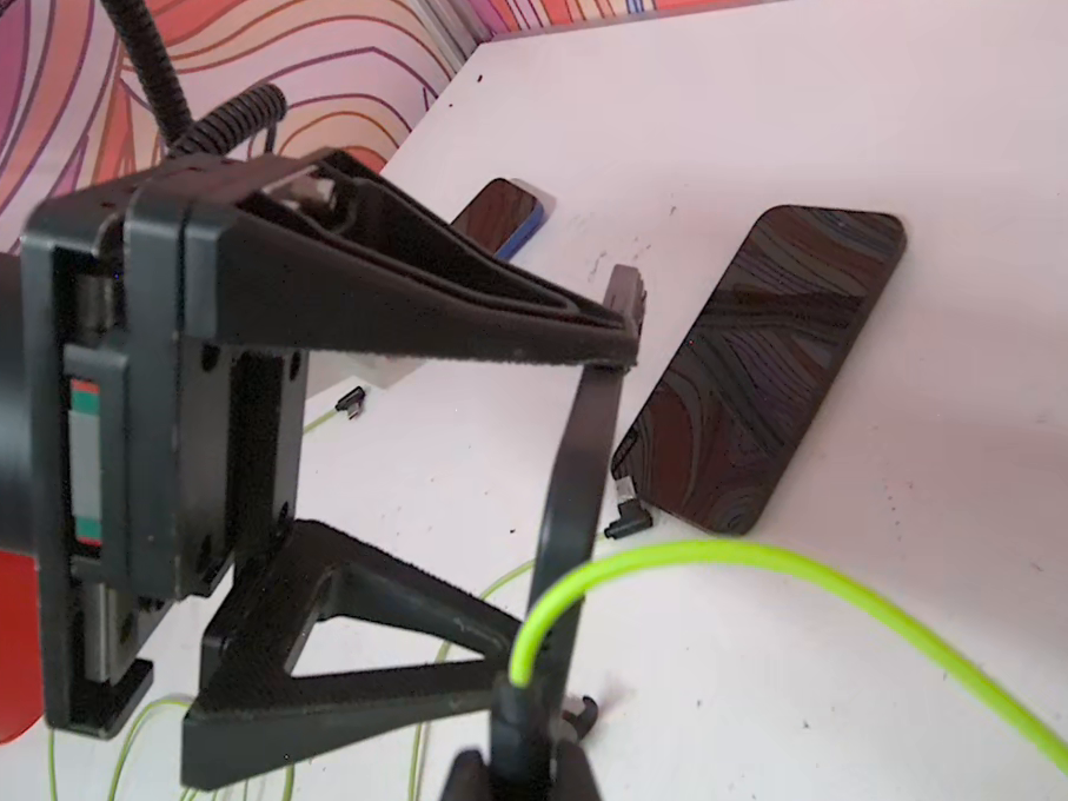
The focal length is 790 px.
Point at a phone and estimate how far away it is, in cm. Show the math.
Position in the image: (711, 439)
Endpoints: (671, 512), (841, 210)
Size in the image = √((841 - 671)² + (512 - 210)²) = 347 px
True size ≈ 15.1 cm
Distance from the camera = focal length · true size / size in the image = 790 · 15.1 / 347 = 34.4 cm
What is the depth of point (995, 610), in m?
0.24
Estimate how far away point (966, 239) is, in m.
0.32
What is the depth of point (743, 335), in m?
0.35
